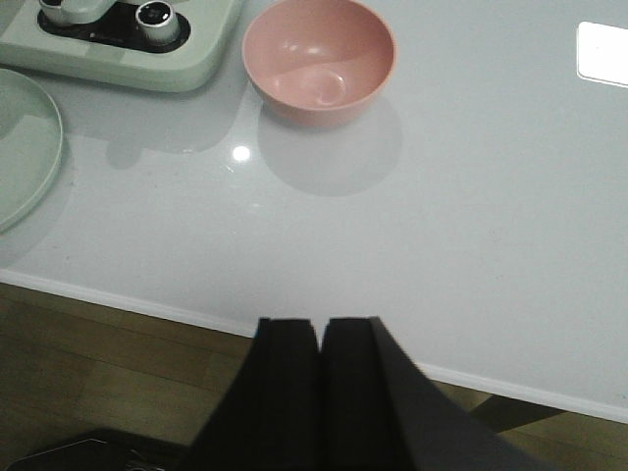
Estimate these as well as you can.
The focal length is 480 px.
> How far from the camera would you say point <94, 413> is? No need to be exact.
Depth: 105 cm.
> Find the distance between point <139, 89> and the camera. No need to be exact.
About 47 cm.
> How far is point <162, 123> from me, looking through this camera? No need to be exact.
Around 45 cm.
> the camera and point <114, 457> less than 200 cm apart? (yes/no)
yes
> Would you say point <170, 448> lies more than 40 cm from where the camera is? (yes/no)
yes
